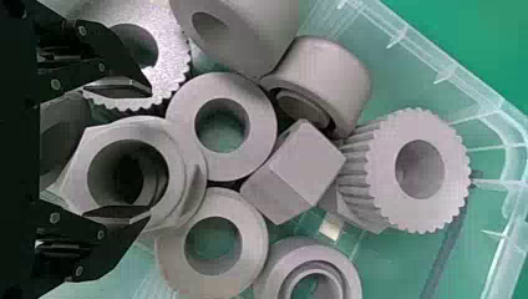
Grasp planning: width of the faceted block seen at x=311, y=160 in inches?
2.0 in.
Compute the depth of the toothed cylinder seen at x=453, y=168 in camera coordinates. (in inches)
9.1 in.
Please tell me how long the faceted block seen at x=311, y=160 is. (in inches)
3.3 in.
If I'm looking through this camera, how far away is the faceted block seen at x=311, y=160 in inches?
8.5 in.
